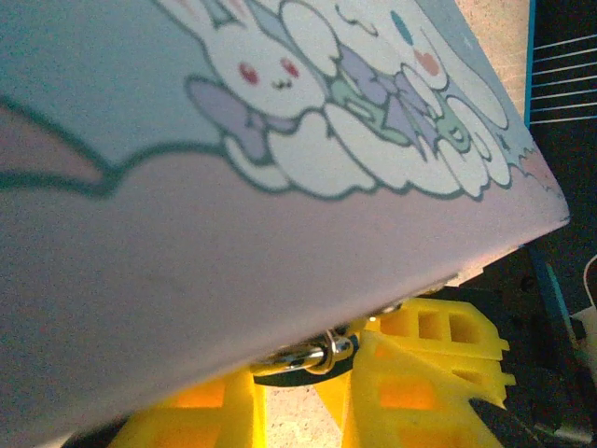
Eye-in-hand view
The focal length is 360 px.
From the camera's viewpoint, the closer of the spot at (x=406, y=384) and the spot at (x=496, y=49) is the spot at (x=406, y=384).
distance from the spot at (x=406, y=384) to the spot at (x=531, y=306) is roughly 9.8 cm
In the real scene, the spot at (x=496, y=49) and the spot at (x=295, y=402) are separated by 43.5 cm, point to point.
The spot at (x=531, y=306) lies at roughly 13.8 cm from the camera.
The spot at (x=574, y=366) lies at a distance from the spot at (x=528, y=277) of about 3.4 cm.
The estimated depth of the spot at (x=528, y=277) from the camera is 14.4 cm.
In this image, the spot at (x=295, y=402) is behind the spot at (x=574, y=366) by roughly 9.3 cm.
